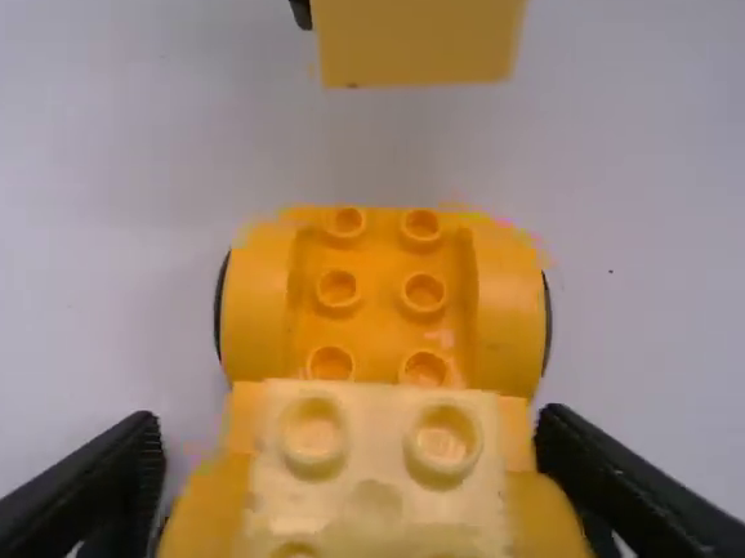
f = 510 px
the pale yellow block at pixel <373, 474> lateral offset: right: 3 mm
